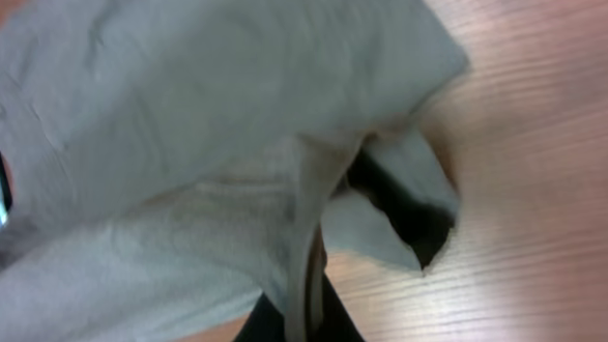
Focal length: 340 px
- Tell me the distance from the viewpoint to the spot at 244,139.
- 29.3 centimetres
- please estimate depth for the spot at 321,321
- 6.4 centimetres
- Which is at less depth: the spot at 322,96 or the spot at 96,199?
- The spot at 322,96
